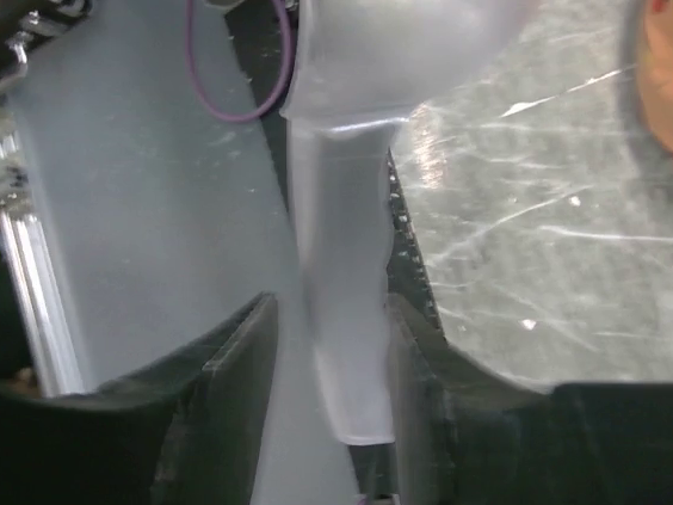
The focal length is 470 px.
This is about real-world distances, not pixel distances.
Measure how far the spot at pixel <251, 56> and the spot at pixel <541, 245> are from each other.
335 millimetres
The spot at pixel <290, 441> is how far from the camera?
497 millimetres
Which one's nearer, the spot at pixel <65, 79> or the spot at pixel <251, 56>?
the spot at pixel <251, 56>
camera to the spot at pixel <541, 245> distance pls
378 millimetres
